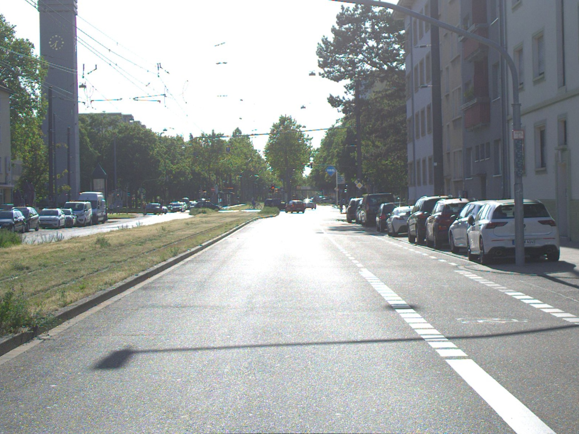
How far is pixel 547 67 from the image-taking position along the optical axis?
43478mm

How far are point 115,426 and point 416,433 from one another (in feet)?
6.67

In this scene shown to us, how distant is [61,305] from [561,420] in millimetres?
9565

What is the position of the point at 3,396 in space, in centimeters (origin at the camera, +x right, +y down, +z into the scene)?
(-226, 141, 981)

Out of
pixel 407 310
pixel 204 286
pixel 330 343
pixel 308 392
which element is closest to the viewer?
pixel 308 392

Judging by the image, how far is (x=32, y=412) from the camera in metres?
9.07

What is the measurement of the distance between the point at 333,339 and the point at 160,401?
14.0ft

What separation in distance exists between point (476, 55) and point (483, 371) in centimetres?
4717

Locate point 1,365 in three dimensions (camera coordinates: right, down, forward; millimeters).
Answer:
(-2721, 1396, 11748)

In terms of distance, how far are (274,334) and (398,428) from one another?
19.1 ft

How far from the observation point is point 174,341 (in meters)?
13.4

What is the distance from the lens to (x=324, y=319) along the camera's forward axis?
15918 millimetres

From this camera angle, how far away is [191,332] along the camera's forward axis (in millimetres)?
14323

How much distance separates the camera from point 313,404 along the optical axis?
30.6ft

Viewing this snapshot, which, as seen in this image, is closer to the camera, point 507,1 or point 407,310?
point 407,310

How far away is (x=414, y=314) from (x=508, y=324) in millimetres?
1743

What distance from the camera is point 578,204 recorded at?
39.8 metres

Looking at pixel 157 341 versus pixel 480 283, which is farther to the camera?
pixel 480 283

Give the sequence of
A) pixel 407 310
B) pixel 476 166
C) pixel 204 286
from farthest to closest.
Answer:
pixel 476 166 > pixel 204 286 > pixel 407 310

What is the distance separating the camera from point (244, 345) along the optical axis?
42.8ft

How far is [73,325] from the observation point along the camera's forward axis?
50.1 feet

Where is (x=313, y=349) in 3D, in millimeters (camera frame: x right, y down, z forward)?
(245, 1337, 12604)

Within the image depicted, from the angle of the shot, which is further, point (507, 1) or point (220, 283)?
point (507, 1)
